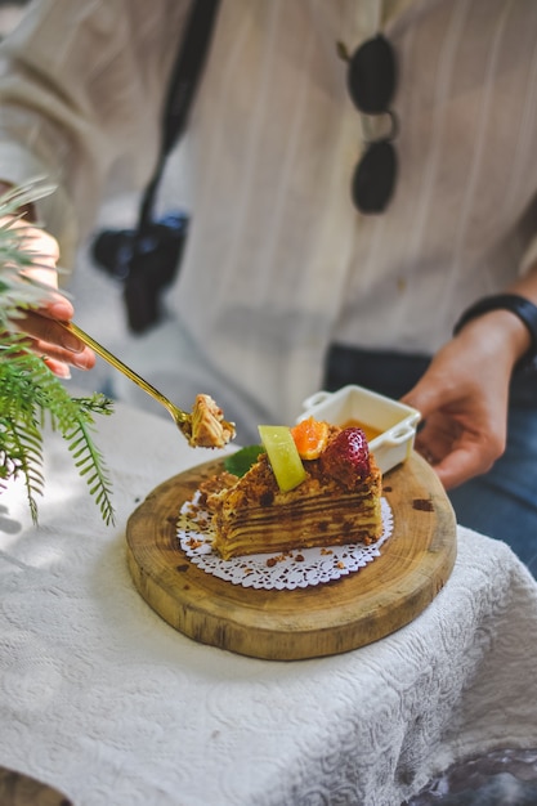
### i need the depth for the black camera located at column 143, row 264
Looking through the camera, the black camera located at column 143, row 264 is about 114.6 centimeters away.

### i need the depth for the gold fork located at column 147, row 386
Looking through the camera, the gold fork located at column 147, row 386 is about 72.6 centimeters away.

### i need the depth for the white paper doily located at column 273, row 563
Looking through the camera, the white paper doily located at column 273, row 563 is about 72.9 centimeters away.

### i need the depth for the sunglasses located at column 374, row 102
Looking through the camera, the sunglasses located at column 374, row 102 is about 96.4 centimeters away.

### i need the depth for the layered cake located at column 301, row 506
Looking through the camera, the layered cake located at column 301, row 506 is about 73.6 centimeters away.

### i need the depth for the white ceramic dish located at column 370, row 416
Looking through the camera, the white ceramic dish located at column 370, row 416 is about 84.7 centimeters away.

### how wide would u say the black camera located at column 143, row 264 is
Edge to edge, the black camera located at column 143, row 264 spans 10.2 centimeters.

